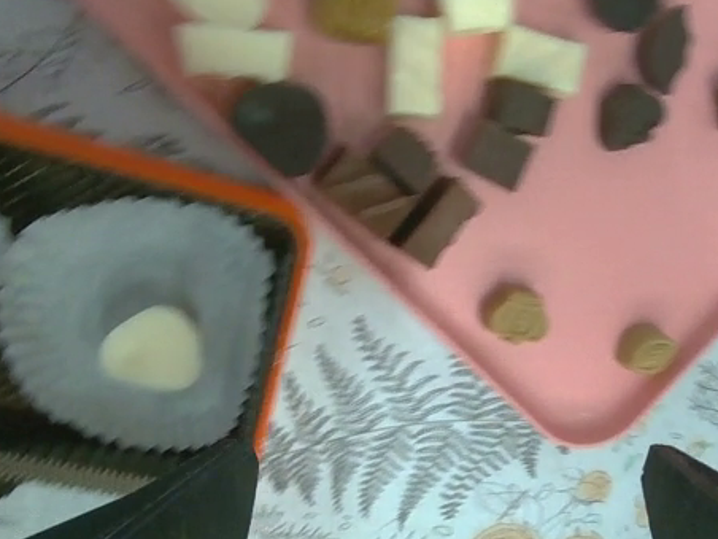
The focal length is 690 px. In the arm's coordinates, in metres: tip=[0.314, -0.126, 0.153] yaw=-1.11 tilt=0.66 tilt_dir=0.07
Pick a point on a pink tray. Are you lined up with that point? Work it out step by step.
Pink tray: pixel (648, 232)
Going straight down, the gripper lands at: (359, 326)
Offset right in the picture ≈ 0.130 m
Offset up in the picture ≈ 0.036 m
Picture right, in the arm's axes = (cos(yaw), sin(yaw)) = (cos(-1.11), sin(-1.11)) = (0.445, -0.896)
Picture up, in the arm's axes = (-sin(yaw), cos(yaw)) = (0.896, 0.445)
Move = offset right · picture right + offset up · picture up = 0.130 · (0.445, -0.896) + 0.036 · (0.896, 0.445) = (0.090, -0.100) m
New position = tip + move = (0.314, -0.126) + (0.090, -0.100) = (0.404, -0.226) m
Distance to move = √(0.090² + (-0.100)²) = 0.135 m
Lined up (within 0.02 m)? 0.135 ≥ 0.02, so no
